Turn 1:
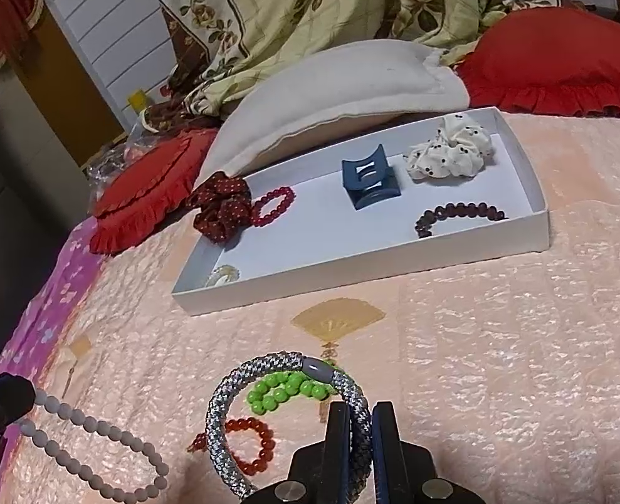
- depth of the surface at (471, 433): 17.2 centimetres.
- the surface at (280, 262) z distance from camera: 37.1 centimetres.
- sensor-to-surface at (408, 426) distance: 19.3 centimetres.
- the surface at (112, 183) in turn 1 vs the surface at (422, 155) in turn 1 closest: The surface at (422, 155) in turn 1.
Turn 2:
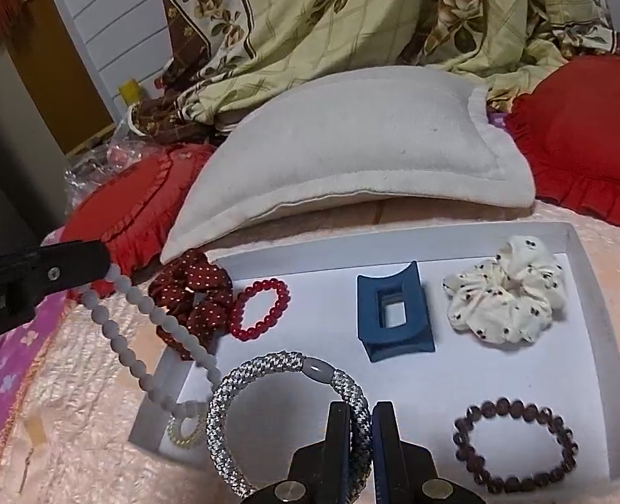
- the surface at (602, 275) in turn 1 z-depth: 20.1 centimetres.
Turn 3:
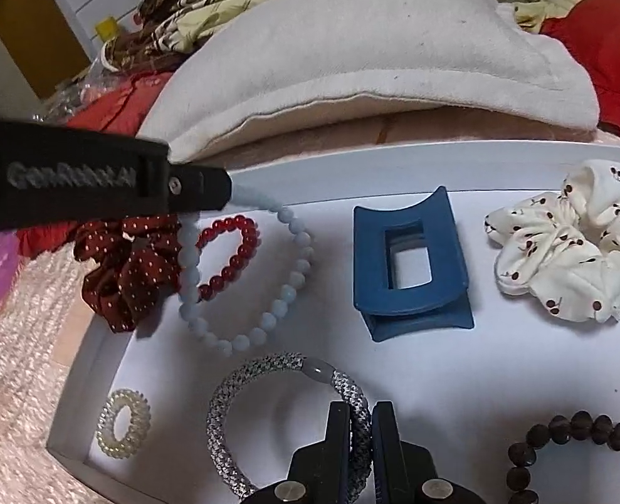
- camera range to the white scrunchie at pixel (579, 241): 13.1 centimetres.
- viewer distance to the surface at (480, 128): 26.0 centimetres.
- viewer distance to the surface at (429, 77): 22.6 centimetres.
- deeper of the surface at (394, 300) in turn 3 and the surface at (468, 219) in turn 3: The surface at (468, 219) in turn 3.
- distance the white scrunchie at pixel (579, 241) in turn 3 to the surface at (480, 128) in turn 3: 15.7 centimetres.
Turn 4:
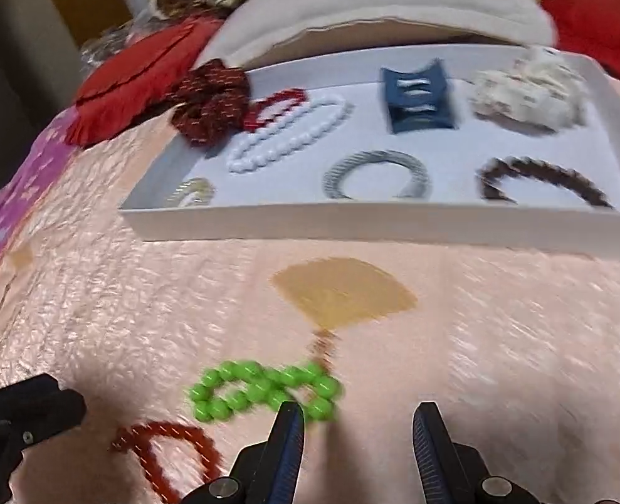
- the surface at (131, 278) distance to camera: 25.1 centimetres.
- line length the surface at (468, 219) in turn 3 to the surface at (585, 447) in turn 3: 13.5 centimetres.
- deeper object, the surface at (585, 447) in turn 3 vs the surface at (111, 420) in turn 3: The surface at (111, 420) in turn 3.
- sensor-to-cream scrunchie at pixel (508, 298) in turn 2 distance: 22.6 centimetres.
